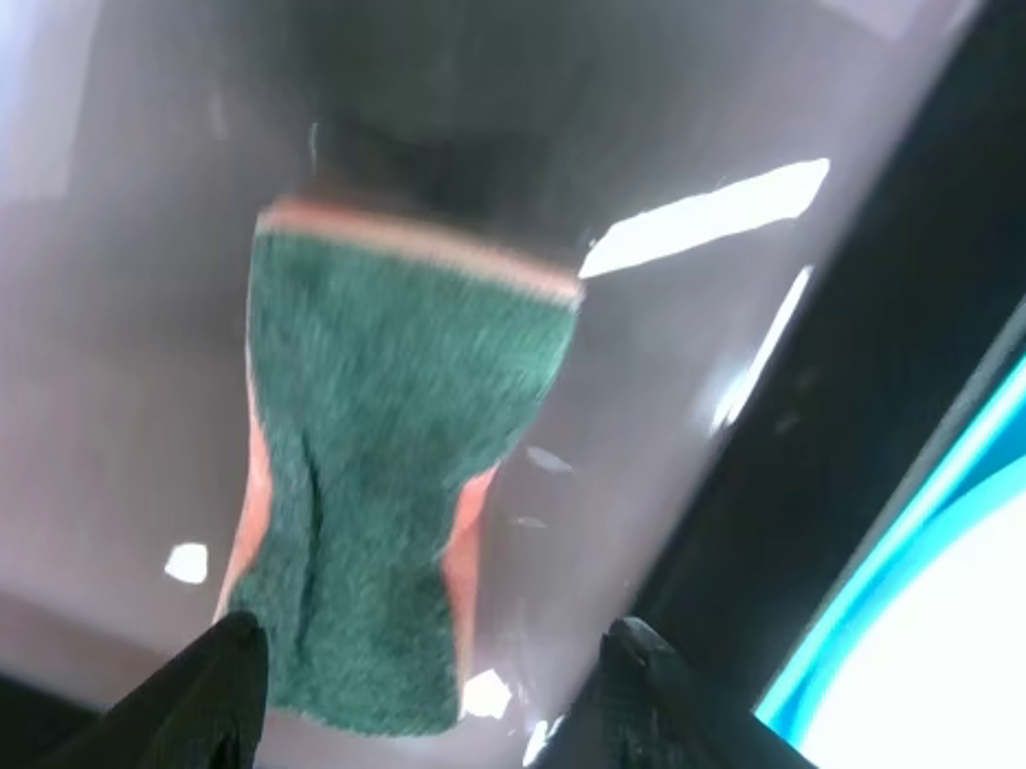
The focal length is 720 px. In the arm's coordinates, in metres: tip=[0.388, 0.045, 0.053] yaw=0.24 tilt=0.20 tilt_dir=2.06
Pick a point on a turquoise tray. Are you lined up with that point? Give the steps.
Turquoise tray: pixel (1000, 451)
Where the gripper would land: (437, 544)
Error right in the image ~ 0.103 m
Error up in the image ~ 0.015 m
Image right, in the arm's axes = (cos(yaw), sin(yaw)) = (cos(0.24), sin(0.24)) = (0.971, 0.238)
Image up, in the arm's axes = (-sin(yaw), cos(yaw)) = (-0.238, 0.971)
Move = error right * image right + error up * image up = 0.103 * (0.971, 0.238) + 0.015 * (-0.238, 0.971) = (0.096, 0.039) m
Target = tip + move = (0.388, 0.045) + (0.096, 0.039) = (0.484, 0.084) m
Distance to move = sqrt(0.096**2 + 0.039**2) = 0.104 m
Lined up (within 0.02 m)? 0.104 >= 0.02, so no
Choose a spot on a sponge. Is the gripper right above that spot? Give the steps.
Sponge: pixel (387, 486)
Where the gripper would land: (437, 544)
Error right in the image ~ -0.009 m
Error up in the image ~ 0.011 m
Image right, in the arm's axes = (cos(yaw), sin(yaw)) = (cos(0.24), sin(0.24)) = (0.971, 0.238)
Image up, in the arm's axes = (-sin(yaw), cos(yaw)) = (-0.238, 0.971)
Move = error right * image right + error up * image up = -0.009 * (0.971, 0.238) + 0.011 * (-0.238, 0.971) = (-0.011, 0.009) m
Target = tip + move = (0.388, 0.045) + (-0.011, 0.009) = (0.377, 0.054) m
Distance to move = sqrt((-0.011)**2 + 0.009**2) = 0.014 m
Lined up (within 0.02 m)? 0.014 < 0.02, so yes
